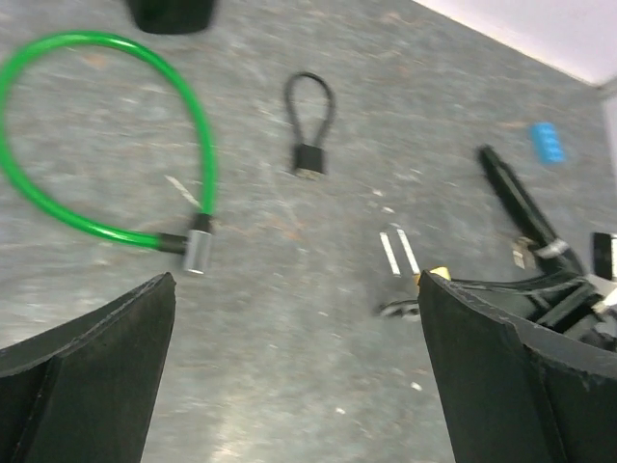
what is distance of point (204, 160) to the camera
413 mm
Of point (453, 169) and point (224, 215), which one is farther from the camera?
Point (453, 169)
I'd like to know the distance between point (204, 160) and point (224, 215).
58 mm
Need the closer of point (172, 296) and point (186, 41) to the camera.
Point (172, 296)
What's the distance from my viewpoint to point (411, 155)?
545 mm
distance from camera to point (503, 149)?
632 mm
